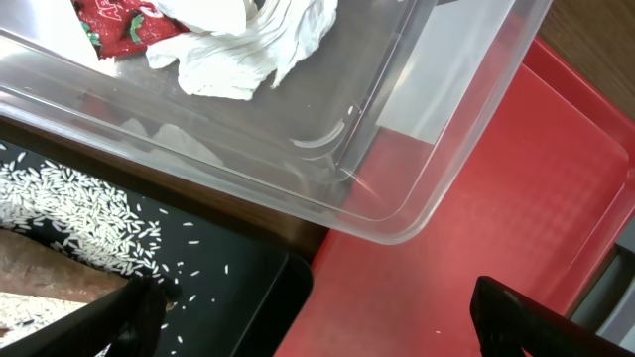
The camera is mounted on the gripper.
Tell me the distance from the viewpoint to the spot at 295,231. Answer in centimetres. No need to be exact. Write numbers in words.
Answer: twenty-five centimetres
closer to camera: the spot at 226,287 or the spot at 539,274?
Answer: the spot at 226,287
How far is the spot at 599,254 from me, looking through this camera (centimetres)? No need to be exact. Write numbers in words.
Answer: thirty-four centimetres
From the camera's point of view, which is nearer: the spot at 493,226 or the spot at 440,161?
Answer: the spot at 440,161
